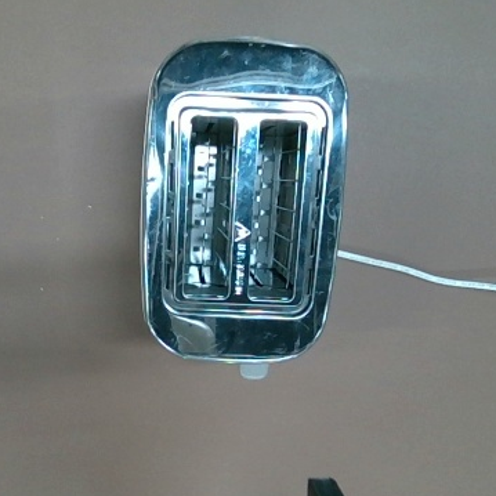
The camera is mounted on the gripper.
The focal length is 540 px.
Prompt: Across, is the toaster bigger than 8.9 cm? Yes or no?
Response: Yes.

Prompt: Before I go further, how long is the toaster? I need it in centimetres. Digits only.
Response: 24.2

